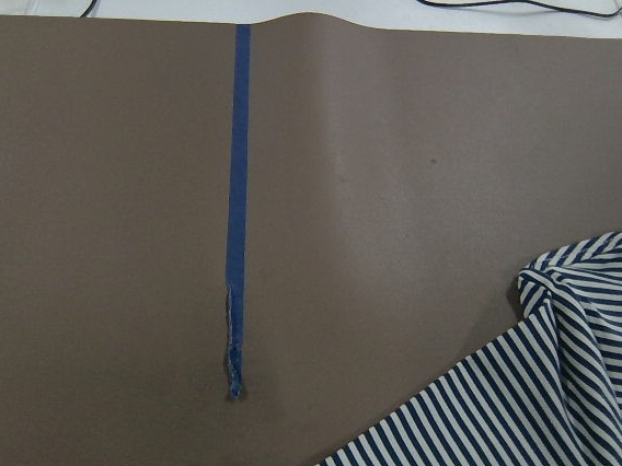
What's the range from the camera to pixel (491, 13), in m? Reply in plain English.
From the lens, pixel (491, 13) is about 0.548 meters away.

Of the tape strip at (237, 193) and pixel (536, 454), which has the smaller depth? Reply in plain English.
Out of the tape strip at (237, 193) and pixel (536, 454), closest to the camera is pixel (536, 454).

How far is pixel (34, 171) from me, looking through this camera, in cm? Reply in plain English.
The camera sees pixel (34, 171) at a depth of 29.7 centimeters.

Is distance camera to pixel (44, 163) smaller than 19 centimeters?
nope

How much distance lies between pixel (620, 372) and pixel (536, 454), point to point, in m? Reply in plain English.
Pixel (620, 372) and pixel (536, 454) sit about 0.064 meters from each other.

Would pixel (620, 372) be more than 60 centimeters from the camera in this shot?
nope

